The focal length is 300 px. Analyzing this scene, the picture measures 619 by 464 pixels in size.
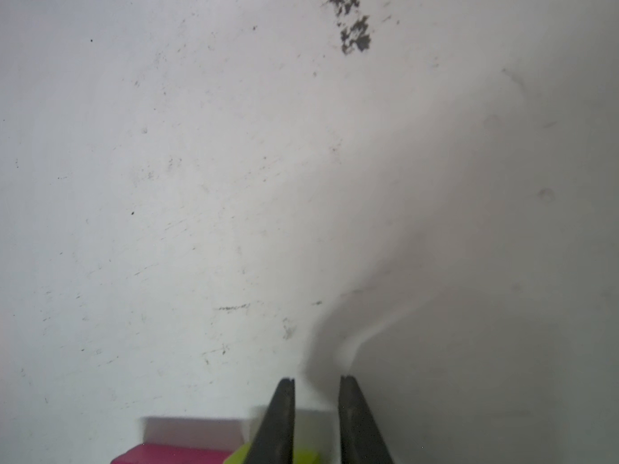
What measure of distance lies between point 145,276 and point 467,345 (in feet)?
0.459

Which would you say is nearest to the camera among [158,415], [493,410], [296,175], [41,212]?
[493,410]

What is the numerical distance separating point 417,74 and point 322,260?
0.065 metres

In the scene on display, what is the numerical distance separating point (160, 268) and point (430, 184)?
0.403 feet

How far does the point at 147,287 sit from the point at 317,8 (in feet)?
0.450

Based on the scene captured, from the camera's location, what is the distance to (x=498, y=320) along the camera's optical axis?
81 millimetres

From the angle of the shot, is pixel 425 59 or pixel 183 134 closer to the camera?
pixel 425 59

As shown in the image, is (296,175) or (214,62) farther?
(214,62)

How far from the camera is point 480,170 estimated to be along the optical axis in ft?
0.280

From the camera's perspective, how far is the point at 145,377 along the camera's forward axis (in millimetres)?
144

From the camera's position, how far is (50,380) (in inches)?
7.14

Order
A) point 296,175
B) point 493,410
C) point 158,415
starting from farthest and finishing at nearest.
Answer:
point 158,415 > point 296,175 > point 493,410

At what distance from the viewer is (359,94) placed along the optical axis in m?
0.104

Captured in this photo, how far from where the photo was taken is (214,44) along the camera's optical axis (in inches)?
5.49

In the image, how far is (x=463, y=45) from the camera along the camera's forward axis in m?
0.090

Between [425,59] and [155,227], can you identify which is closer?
[425,59]

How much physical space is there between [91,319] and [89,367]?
0.023 metres

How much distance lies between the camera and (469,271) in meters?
0.085

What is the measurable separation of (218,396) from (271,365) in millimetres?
29

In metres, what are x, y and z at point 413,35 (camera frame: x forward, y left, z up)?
(0.097, -0.035, 0.061)

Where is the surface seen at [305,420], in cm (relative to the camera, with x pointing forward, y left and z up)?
(10.6, 0.1, -6.1)

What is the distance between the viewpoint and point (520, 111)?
0.269 ft

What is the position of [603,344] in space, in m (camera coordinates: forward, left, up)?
(0.071, -0.070, -0.025)
